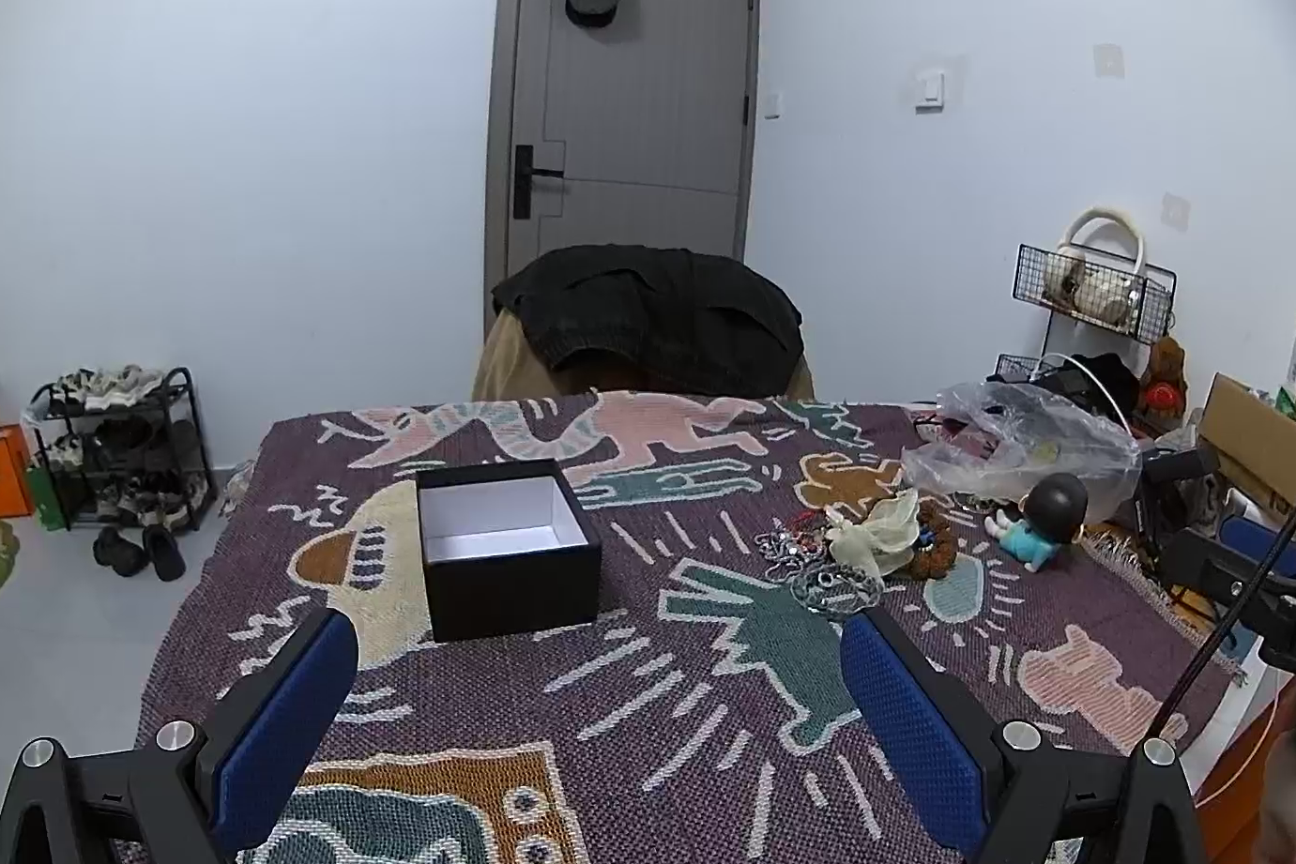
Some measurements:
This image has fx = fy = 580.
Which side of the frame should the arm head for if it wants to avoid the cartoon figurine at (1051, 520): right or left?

Left.

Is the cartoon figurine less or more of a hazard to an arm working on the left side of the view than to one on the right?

Less.

